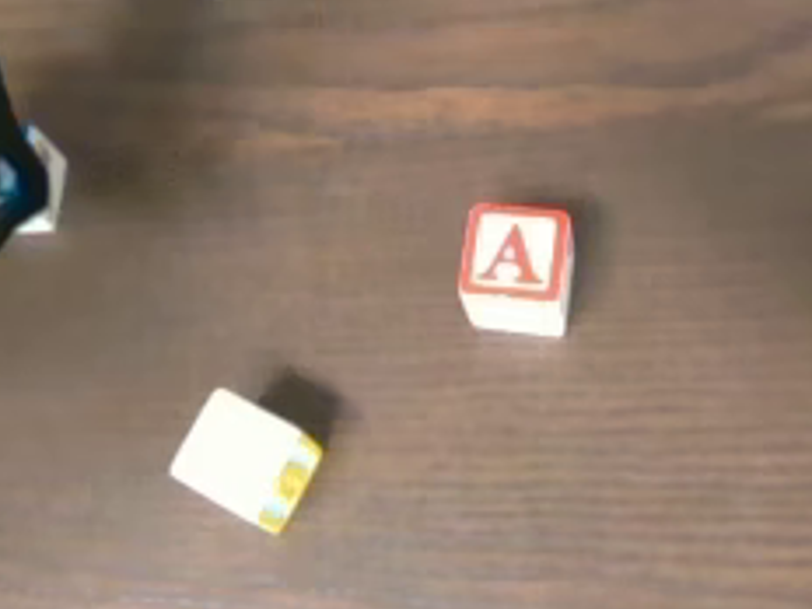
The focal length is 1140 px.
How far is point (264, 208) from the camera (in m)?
0.404
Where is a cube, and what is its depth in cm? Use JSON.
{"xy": [512, 281], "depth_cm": 33.8}
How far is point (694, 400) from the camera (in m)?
0.339
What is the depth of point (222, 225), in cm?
40.6
